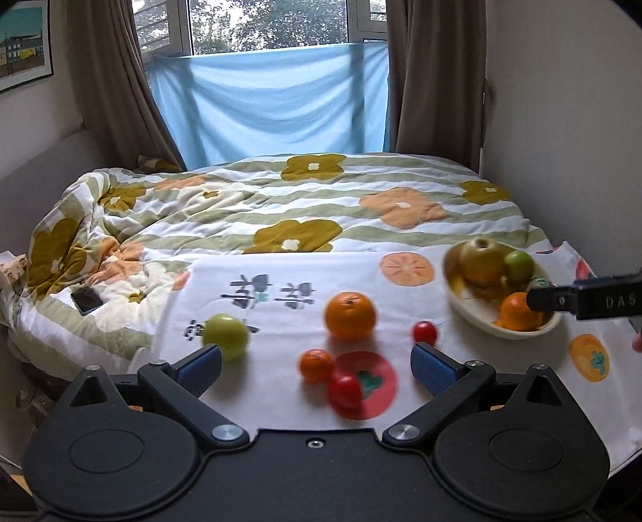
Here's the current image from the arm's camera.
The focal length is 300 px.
(1) Which is the closer of the two, the phone or the cloth-covered table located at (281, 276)? Answer in JSON.
Solution: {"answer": "cloth-covered table"}
(2) would the small mandarin be more than 6 centimetres across
Answer in JSON.
Solution: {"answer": false}
(3) How far away does the green apple sit from the point where this was shot? Use centimeters. A rough figure will do. Answer in JSON.
Solution: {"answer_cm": 31}
(4) What distance is the small mandarin from the camera at? Use centimeters. A rough figure will do. Answer in JSON.
Solution: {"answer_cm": 30}
